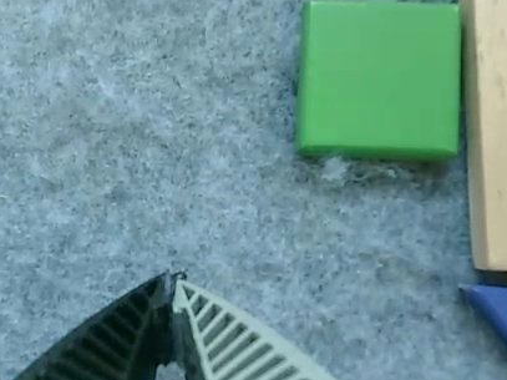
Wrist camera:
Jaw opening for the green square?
0.035m
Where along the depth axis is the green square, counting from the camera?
0.124m
